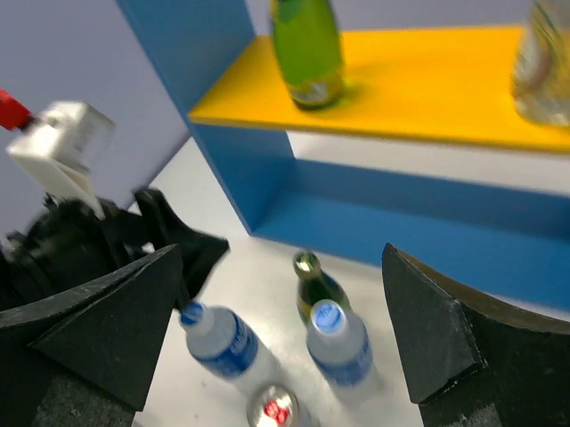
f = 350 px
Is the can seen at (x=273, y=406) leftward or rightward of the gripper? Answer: left
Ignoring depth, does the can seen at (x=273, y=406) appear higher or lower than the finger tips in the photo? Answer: lower
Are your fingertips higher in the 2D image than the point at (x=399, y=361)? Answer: yes
